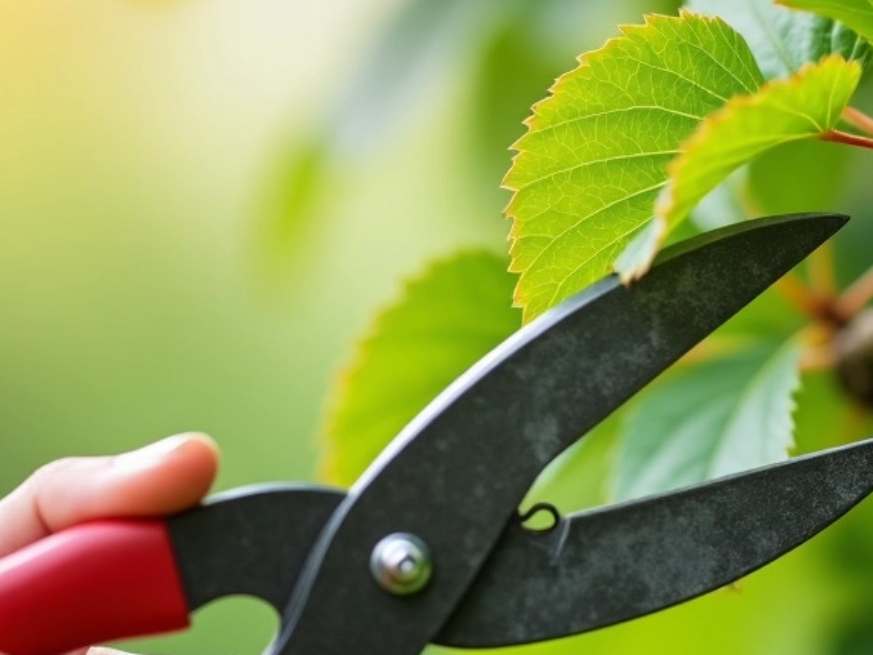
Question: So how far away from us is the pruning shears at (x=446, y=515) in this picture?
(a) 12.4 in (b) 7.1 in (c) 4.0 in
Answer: a

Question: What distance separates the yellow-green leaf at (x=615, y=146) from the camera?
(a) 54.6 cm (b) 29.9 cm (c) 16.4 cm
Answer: b

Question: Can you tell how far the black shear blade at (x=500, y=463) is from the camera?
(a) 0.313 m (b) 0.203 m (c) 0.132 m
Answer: a

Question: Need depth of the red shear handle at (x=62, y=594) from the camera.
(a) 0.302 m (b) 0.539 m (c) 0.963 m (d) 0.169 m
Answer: a

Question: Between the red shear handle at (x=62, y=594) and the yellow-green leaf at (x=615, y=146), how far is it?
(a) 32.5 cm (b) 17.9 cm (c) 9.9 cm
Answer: c

